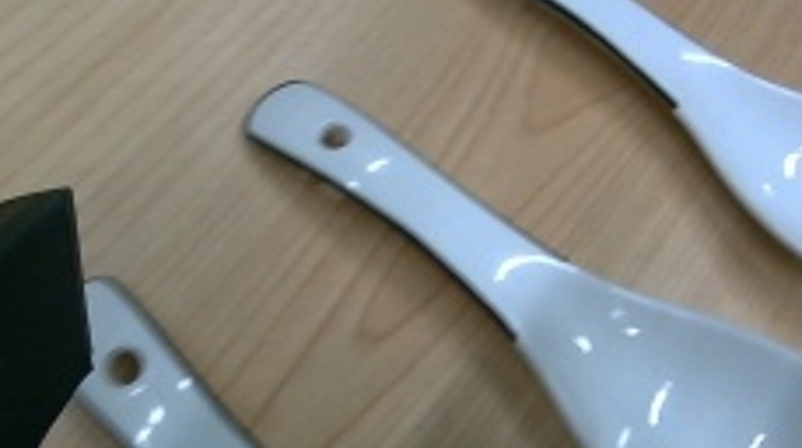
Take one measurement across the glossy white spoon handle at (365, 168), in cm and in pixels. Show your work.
Real span ≈ 6.0 cm
Endpoints: (267, 95), (506, 272)
Apparent span = √((506 − 267)² + (272 − 95)²) = 297 px
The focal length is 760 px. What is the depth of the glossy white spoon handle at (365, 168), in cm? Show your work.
Depth = focal length × real span / apparent span = 760 × 6.0 / 297 = 15.4 cm
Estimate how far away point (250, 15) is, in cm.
16.8
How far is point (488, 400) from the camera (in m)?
0.142
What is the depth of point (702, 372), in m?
0.136
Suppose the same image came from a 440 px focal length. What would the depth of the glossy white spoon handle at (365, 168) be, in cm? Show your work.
Depth = focal length × real span / apparent span = 440 × 6.0 / 297 = 8.9 cm
